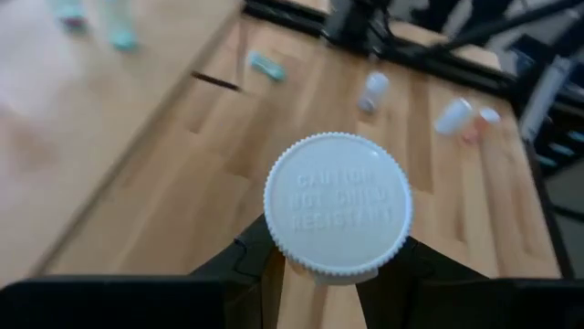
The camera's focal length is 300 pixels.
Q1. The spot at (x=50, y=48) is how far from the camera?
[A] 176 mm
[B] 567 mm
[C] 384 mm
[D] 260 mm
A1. D

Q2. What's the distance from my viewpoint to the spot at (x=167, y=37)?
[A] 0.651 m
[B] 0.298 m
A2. B

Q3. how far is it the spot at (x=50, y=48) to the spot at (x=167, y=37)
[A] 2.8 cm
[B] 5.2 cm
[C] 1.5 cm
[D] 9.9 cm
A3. D

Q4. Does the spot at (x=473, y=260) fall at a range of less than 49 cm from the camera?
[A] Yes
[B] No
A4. A

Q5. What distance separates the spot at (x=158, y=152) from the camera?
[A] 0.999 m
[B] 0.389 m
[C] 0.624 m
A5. B

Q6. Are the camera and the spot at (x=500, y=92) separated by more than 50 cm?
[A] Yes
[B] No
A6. A

